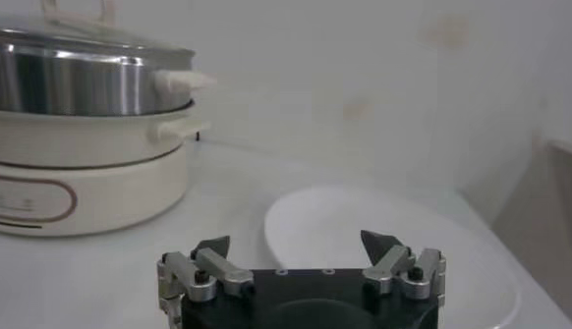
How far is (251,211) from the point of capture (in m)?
0.501

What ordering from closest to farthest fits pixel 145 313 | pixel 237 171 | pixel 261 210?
pixel 145 313, pixel 261 210, pixel 237 171

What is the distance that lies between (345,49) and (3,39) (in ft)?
1.856

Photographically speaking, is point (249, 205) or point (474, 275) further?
point (249, 205)

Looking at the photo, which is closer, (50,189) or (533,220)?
(50,189)

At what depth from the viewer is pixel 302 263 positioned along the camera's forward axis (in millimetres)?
377

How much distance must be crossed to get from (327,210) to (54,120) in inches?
14.91

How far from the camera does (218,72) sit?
745 millimetres

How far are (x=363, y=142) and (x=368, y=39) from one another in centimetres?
22.0

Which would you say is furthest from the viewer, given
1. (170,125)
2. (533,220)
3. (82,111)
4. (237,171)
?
(533,220)

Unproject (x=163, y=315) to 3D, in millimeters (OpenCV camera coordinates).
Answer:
(-113, 139, 294)

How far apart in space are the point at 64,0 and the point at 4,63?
633mm

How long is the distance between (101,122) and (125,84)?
4.7 centimetres

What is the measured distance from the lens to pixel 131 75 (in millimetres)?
345

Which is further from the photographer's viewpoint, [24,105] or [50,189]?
[50,189]

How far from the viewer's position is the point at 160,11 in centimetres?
73.4

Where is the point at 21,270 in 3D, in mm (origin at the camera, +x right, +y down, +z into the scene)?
(-268, 107, 321)

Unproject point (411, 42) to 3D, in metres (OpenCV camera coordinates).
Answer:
(0.256, -0.249, 0.662)

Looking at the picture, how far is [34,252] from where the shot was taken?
34.7cm

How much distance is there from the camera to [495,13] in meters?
0.624

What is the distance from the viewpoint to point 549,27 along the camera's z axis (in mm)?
618

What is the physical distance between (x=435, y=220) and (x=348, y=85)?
33.7 cm

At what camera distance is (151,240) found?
0.398 m
